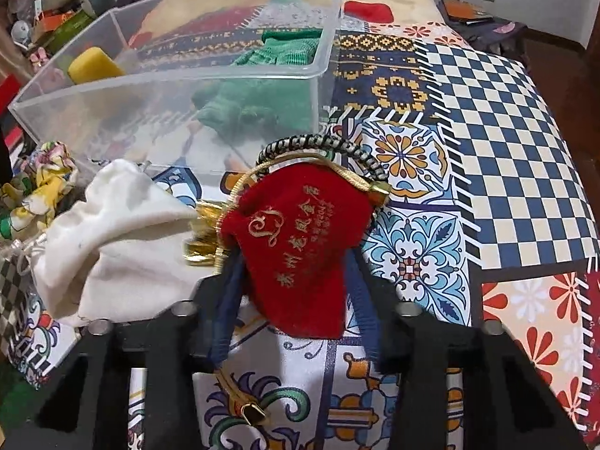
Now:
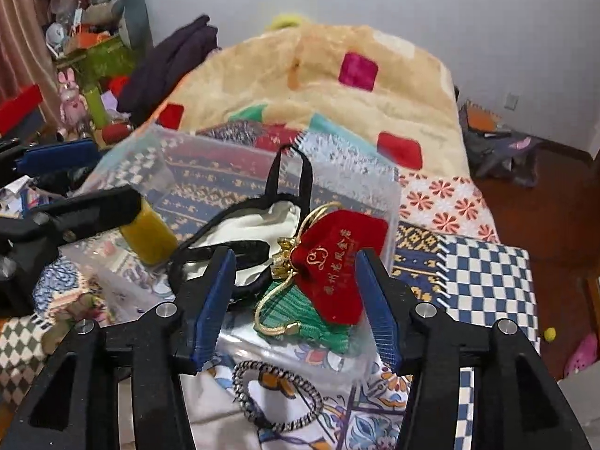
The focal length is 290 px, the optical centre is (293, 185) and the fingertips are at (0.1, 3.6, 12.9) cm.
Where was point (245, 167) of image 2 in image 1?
[204, 29]
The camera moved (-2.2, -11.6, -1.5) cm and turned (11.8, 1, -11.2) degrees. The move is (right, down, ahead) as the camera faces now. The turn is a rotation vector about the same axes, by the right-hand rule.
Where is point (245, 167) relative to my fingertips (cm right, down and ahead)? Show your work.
In image 1: (204, 29)
Lens distortion: too large to triangulate
Depth by eye ≈ 29.9 cm
Right of the camera = (x − centre x) × depth / focal length = (245 − 293) × 29.9 / 290 = -4.9 cm
Down from the camera = (y − centre y) × depth / focal length = (167 − 185) × 29.9 / 290 = -1.9 cm
Offset = (right, down, depth) − fingertips = (-4.9, -1.9, 29.9) − (0.1, 3.6, 12.9) = (-5.0, -5.5, 17.0) cm
Is that point where the fingertips would close? no
